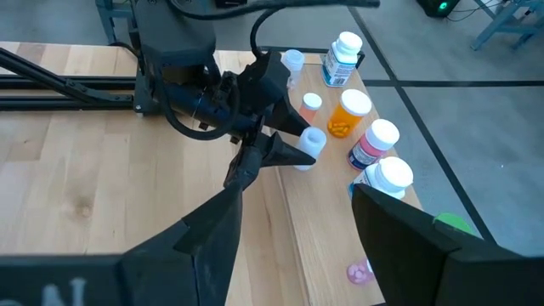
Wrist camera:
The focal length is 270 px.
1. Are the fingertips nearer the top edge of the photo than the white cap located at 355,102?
No
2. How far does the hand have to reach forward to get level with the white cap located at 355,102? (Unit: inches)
Approx. 11.3 inches
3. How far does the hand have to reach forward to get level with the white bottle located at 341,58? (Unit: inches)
Approx. 14.6 inches
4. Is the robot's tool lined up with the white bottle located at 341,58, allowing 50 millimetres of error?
No
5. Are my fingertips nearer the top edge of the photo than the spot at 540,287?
Yes
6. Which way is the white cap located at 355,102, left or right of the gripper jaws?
Right
